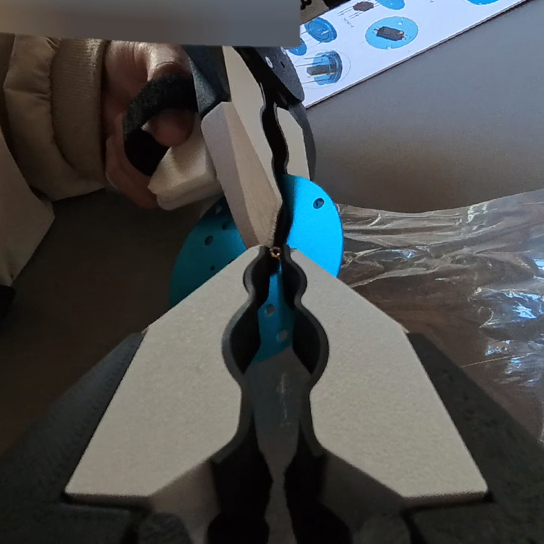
**Relative to the camera, is pixel [388, 372] nearer than pixel [327, 260]? (yes/no)**
Yes.

**Relative to the camera, is pixel [455, 465] nearer than pixel [246, 61]? (yes/no)**
Yes.

**Relative to the camera, is pixel [89, 523] nearer than pixel [381, 208]? (yes/no)**
Yes.

